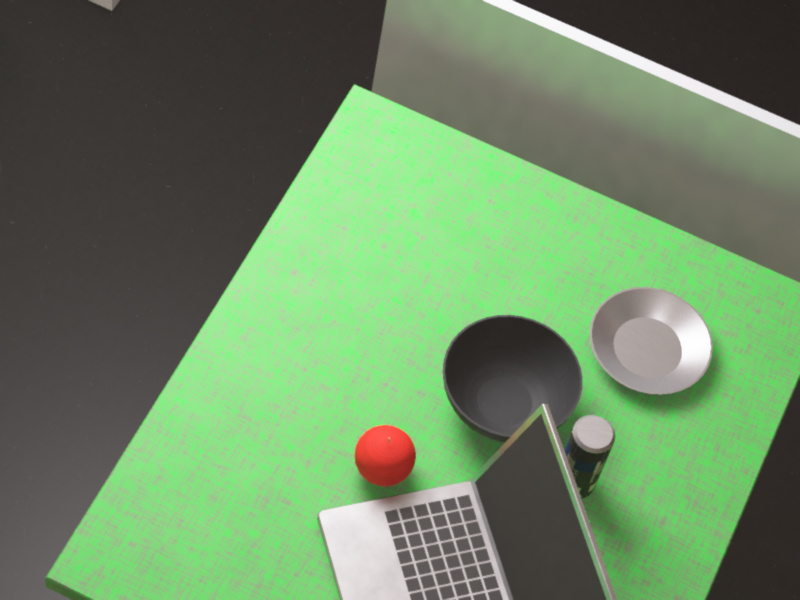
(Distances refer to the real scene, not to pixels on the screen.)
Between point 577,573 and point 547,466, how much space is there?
5.40 inches

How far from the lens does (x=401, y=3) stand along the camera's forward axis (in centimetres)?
299.9

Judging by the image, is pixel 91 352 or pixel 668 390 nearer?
pixel 668 390

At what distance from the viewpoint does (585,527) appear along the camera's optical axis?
2.45m

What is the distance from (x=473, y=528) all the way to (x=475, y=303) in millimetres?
340

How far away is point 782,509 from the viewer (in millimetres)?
3748

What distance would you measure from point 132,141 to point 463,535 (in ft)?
5.32

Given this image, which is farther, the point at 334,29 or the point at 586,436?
the point at 334,29

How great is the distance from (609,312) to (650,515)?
0.966 ft

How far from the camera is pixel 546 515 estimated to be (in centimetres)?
252.0

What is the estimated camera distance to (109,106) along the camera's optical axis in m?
4.05

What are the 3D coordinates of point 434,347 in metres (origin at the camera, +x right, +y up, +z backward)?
(0.045, -0.063, -2.776)

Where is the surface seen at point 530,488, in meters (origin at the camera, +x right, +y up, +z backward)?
(0.158, -0.228, -2.550)

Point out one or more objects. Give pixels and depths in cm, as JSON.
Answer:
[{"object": "bowl", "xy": [510, 374], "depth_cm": 276.1}]

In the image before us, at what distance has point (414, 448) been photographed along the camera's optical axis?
263.5cm

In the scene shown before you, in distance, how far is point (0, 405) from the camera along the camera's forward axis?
3.68 meters

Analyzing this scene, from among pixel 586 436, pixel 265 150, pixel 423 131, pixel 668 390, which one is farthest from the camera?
pixel 265 150

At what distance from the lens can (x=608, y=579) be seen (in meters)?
2.42
